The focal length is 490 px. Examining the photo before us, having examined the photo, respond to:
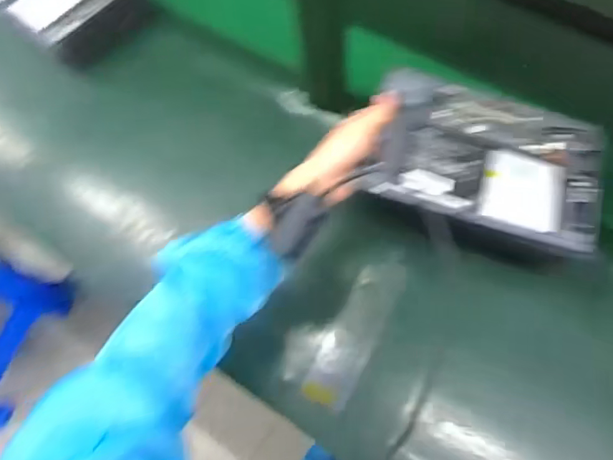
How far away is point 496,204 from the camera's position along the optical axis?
1.624 ft

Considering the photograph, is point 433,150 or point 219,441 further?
point 219,441

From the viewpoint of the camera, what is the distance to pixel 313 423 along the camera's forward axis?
524mm

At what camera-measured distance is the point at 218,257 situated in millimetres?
446

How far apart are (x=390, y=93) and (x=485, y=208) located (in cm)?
16.2

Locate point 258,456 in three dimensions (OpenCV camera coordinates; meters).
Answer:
(-0.115, 0.550, 1.193)

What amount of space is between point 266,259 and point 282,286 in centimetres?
17.7

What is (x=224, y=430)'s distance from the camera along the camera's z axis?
120.2 centimetres

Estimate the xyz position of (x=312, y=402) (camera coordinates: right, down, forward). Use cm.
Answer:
(0.7, 18.6, 52.6)

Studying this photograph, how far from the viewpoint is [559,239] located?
1.554ft

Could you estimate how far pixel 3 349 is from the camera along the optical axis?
1.29 m

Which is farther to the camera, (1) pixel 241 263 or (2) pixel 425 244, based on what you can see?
(2) pixel 425 244

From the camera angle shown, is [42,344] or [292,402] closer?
[292,402]

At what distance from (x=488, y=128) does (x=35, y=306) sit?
126.0cm

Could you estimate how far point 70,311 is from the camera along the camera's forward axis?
1410 mm

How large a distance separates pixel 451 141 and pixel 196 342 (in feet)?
1.09

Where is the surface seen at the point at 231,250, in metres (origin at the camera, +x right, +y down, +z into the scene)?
(-0.067, 0.019, 0.449)

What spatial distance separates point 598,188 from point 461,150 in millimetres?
154

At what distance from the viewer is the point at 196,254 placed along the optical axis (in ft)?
1.45

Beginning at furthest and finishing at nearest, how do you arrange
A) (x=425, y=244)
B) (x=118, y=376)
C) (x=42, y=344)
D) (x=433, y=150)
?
(x=42, y=344)
(x=425, y=244)
(x=433, y=150)
(x=118, y=376)

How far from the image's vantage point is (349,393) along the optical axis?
0.53 m

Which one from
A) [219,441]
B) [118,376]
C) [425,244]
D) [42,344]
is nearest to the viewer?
[118,376]

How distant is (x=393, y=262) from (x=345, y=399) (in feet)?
0.56
